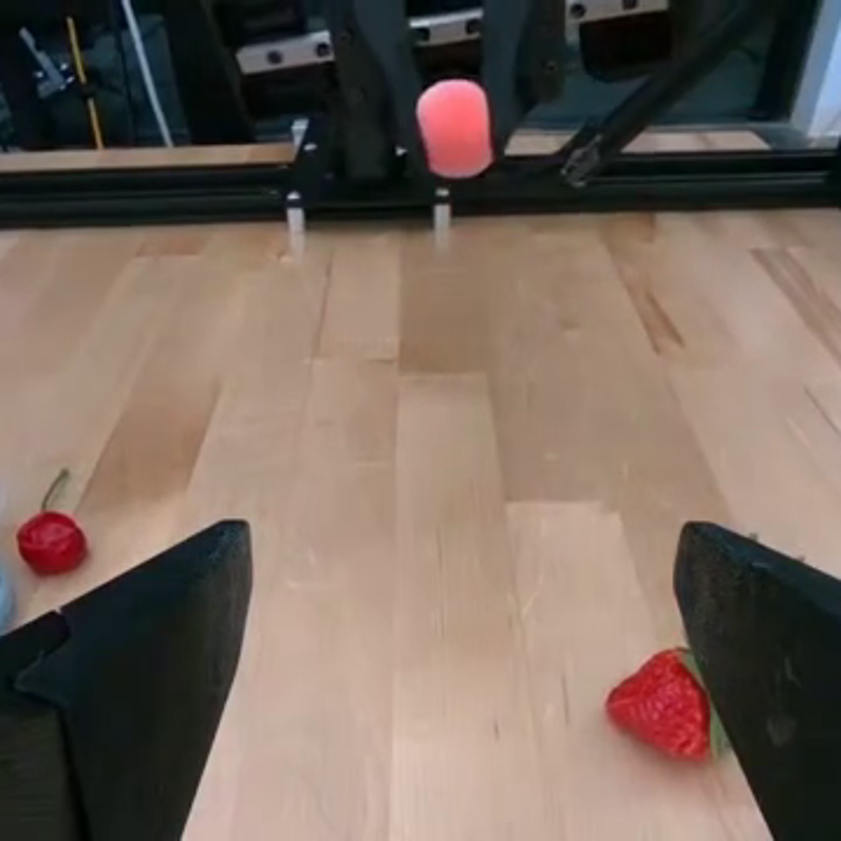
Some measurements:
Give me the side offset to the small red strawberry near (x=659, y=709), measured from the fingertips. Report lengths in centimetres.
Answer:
Right by 6.9 cm.
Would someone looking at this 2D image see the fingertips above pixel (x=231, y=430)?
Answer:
No.
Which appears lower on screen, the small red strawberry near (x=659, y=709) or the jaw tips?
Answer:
The small red strawberry near (x=659, y=709).
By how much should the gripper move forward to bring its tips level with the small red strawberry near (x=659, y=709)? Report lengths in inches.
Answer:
Roughly 3.6 in.
